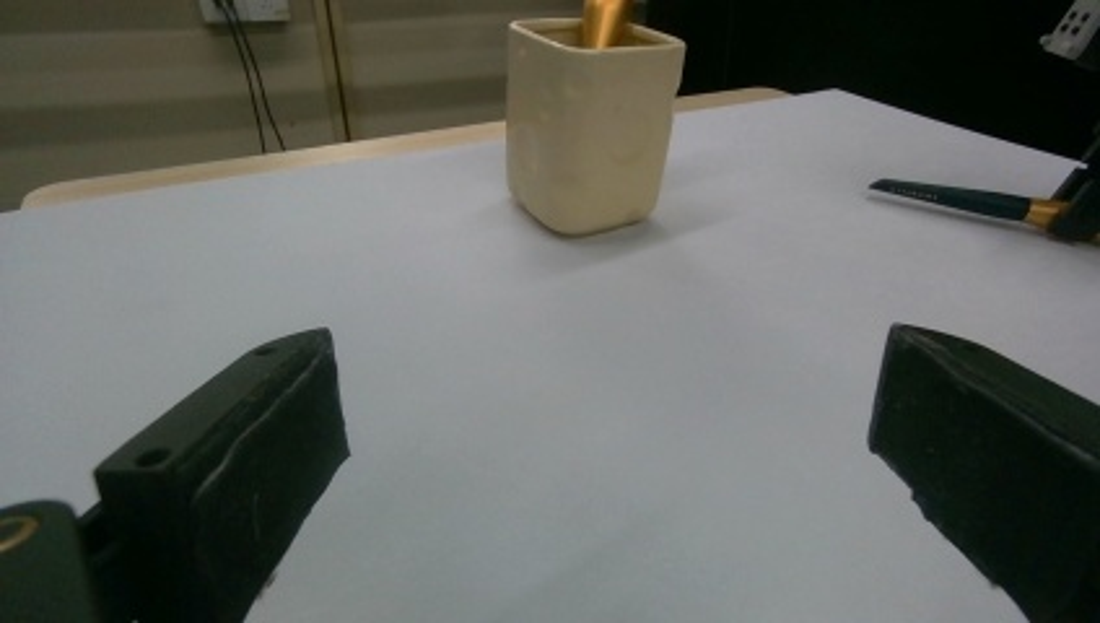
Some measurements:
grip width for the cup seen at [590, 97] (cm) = 9.9
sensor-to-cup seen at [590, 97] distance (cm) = 28.9
